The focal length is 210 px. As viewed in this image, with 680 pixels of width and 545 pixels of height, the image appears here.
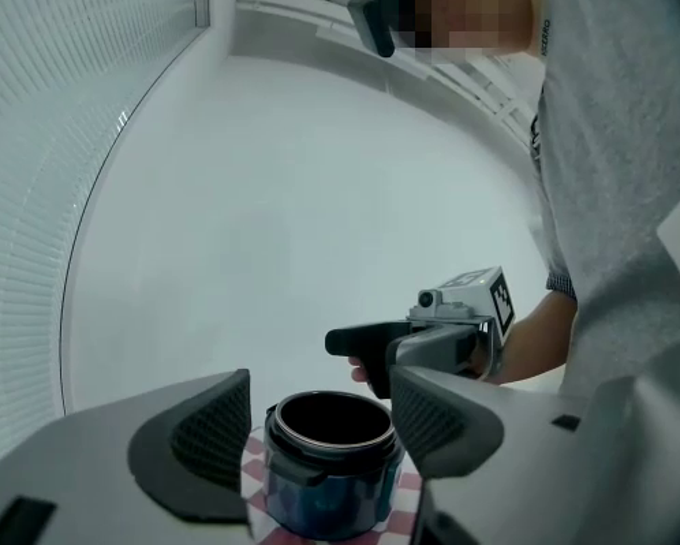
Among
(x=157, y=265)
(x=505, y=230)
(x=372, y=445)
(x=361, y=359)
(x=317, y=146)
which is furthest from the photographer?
(x=505, y=230)

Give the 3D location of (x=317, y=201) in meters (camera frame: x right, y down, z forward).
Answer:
(-0.090, -0.295, 0.820)

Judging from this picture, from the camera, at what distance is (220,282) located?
2.078 ft

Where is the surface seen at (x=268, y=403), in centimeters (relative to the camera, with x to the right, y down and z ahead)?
(-24.1, 46.1, 62.1)

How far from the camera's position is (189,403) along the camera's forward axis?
44 millimetres

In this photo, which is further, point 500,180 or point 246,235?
point 500,180

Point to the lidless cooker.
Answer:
[332,470]

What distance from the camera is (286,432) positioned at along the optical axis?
0.269 meters

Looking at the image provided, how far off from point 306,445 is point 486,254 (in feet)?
4.755

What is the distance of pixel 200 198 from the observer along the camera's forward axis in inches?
25.24

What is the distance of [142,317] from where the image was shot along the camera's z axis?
1.662 feet

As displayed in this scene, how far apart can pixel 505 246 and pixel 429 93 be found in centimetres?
142.0

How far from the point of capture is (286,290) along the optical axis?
2.346 ft

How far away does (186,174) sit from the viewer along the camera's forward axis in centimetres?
62.9

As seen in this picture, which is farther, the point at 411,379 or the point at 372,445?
the point at 372,445

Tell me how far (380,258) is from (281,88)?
3.470ft

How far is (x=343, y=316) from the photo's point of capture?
78.0cm

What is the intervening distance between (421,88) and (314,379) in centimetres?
222.5
